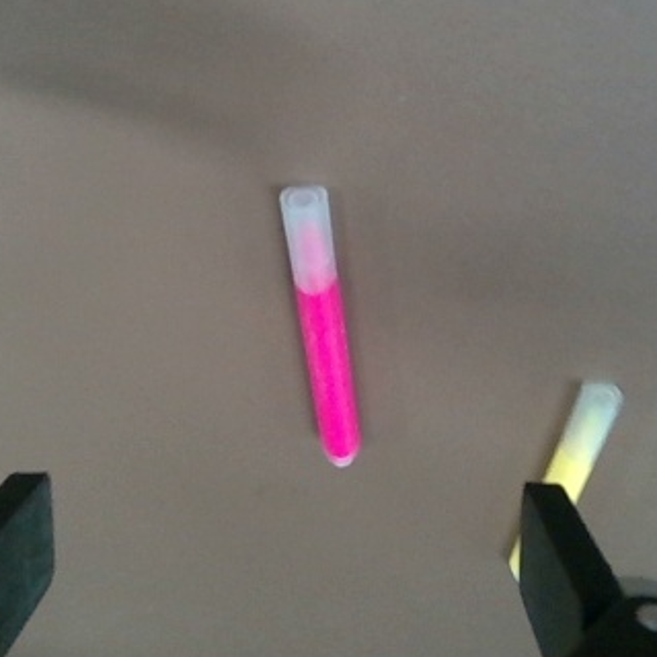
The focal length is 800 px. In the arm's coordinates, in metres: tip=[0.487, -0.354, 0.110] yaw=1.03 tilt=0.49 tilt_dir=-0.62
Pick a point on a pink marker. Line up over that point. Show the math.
Pink marker: pixel (304, 204)
Spot straight below the gripper: (316, 226)
Offset right in the image ≈ -0.004 m
Offset up in the image ≈ 0.007 m
Image right, in the arm's axes = (cos(yaw), sin(yaw)) = (cos(1.03), sin(1.03)) = (0.515, 0.857)
Image up, in the arm's axes = (-sin(yaw), cos(yaw)) = (-0.857, 0.515)
Move = offset right × image right + offset up × image up = -0.004 × (0.515, 0.857) + 0.007 × (-0.857, 0.515) = (-0.008, 0.000) m
Goal = tip + move = (0.487, -0.354) + (-0.008, 0.000) = (0.479, -0.354) m
Length of the move = √((-0.008)² + 0.000²) = 0.008 m
Lined up before moving (within 0.02 m)? 0.008 < 0.02, so yes
